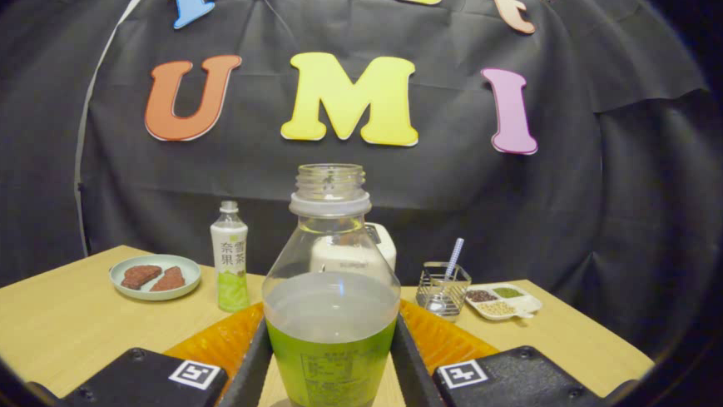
**Range to the open juice bottle at pixel column 330, row 306? (Unit: m) Format: JSON**
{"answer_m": 0.100}

**From the camera's point of view, is pixel column 480, row 151 or the plate at pixel column 155, row 277 farther away? Format: JSON**
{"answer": "pixel column 480, row 151"}

**For this image, is pixel column 152, row 236 less than 0.3 metres away from the camera? Format: JSON**
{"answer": false}

**How far into the scene is the small capped bottle at pixel column 230, row 255, counting from the camera? (Unit: m) Format: JSON**
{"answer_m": 0.372}

